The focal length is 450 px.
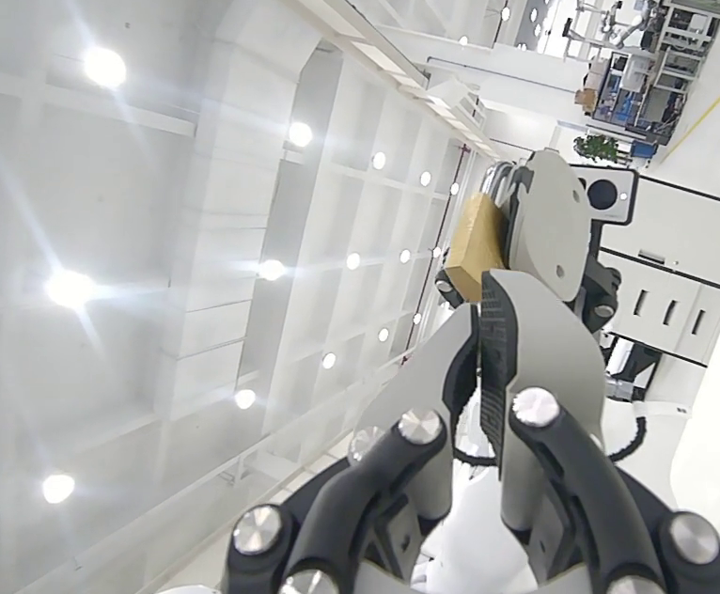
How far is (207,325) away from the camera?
4.60 meters

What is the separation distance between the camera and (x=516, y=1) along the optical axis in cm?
666.9

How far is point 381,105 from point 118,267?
3.58 m

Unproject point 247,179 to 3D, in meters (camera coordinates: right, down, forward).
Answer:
(-0.989, -1.089, 4.380)

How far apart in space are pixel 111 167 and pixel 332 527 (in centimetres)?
406.0

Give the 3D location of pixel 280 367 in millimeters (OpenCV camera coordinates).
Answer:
(-911, 833, 5733)

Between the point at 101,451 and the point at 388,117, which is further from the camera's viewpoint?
the point at 388,117

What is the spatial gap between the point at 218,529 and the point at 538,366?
261.16 inches

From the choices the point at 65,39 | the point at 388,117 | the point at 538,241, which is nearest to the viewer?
the point at 538,241

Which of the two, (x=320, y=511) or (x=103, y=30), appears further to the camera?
(x=103, y=30)

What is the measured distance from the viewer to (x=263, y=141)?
14.314 feet

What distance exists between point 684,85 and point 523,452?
279.99 inches

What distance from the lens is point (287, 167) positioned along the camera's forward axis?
16.189ft

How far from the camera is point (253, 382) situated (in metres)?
5.57

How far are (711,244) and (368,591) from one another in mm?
2360

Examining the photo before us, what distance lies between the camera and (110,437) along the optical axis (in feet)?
13.91

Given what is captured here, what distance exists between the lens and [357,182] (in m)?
5.80

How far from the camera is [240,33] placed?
3.73 metres

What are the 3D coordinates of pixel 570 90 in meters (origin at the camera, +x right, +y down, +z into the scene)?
(2.914, -2.918, 5.796)

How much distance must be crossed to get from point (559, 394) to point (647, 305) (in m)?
2.35

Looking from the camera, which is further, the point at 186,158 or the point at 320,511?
the point at 186,158

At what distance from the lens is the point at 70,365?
3.90 metres

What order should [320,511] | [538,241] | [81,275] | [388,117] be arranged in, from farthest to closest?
[388,117], [81,275], [538,241], [320,511]
